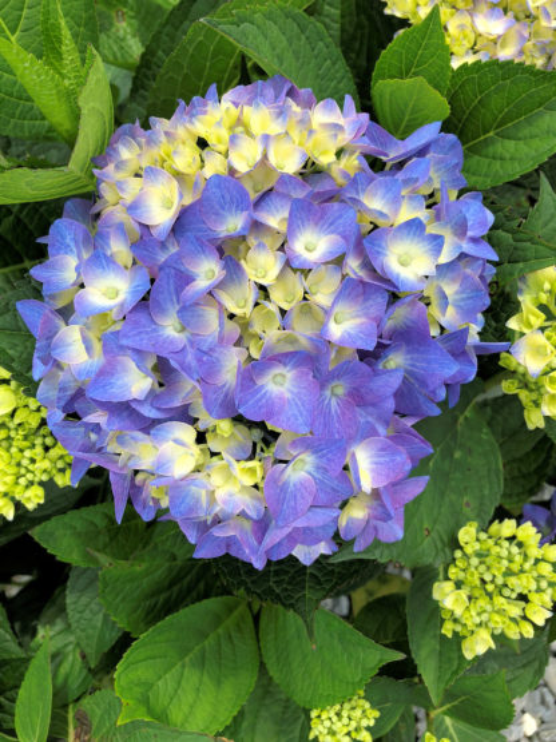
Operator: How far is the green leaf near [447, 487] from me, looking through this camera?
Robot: I'd estimate 43.0 cm.
